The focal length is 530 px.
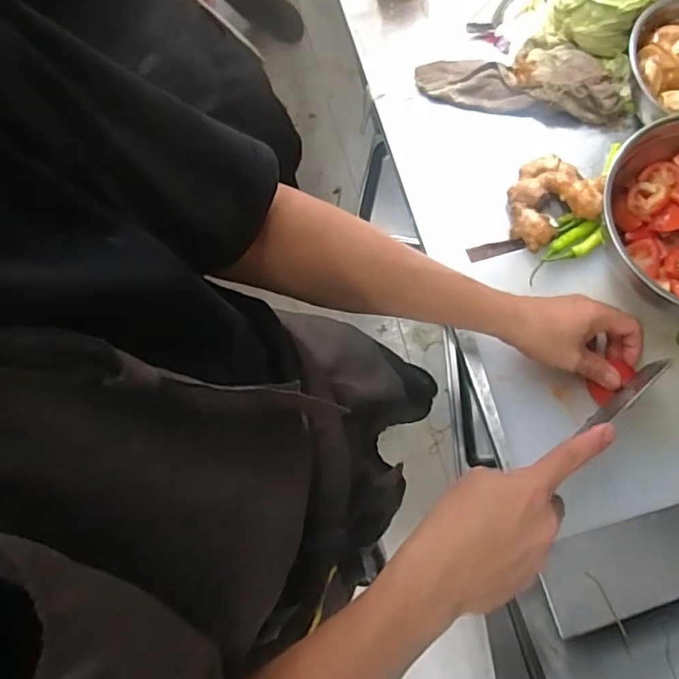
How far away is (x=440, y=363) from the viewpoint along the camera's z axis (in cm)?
153.2

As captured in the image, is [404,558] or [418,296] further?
[418,296]

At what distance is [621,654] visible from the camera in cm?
58.1

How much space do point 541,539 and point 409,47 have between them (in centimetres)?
63.8

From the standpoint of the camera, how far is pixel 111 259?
24.9cm

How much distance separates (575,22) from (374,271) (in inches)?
17.42

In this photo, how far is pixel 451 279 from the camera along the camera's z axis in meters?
0.46

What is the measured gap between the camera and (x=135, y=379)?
0.844 ft

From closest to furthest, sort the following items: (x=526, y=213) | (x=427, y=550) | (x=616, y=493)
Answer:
(x=427, y=550), (x=616, y=493), (x=526, y=213)

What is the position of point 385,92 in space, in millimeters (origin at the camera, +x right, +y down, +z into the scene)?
(66, -345, 694)

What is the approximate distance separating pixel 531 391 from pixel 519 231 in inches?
7.27

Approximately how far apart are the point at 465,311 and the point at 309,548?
22.4 cm

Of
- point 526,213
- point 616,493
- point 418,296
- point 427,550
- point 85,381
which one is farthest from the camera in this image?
point 526,213

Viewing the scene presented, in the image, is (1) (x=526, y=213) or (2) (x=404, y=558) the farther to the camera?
(1) (x=526, y=213)

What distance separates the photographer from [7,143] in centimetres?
21.5

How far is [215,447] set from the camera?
31.4cm

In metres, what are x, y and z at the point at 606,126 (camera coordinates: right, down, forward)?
(0.350, -0.278, 0.611)

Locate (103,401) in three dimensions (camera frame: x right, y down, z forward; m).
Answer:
(-0.093, 0.022, 0.244)

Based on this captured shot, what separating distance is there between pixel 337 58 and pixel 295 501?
1.74 metres

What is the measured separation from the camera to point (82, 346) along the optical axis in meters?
0.23

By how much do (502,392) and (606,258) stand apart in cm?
19.7

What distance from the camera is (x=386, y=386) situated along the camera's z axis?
0.69m

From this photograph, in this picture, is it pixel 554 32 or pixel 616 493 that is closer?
pixel 616 493
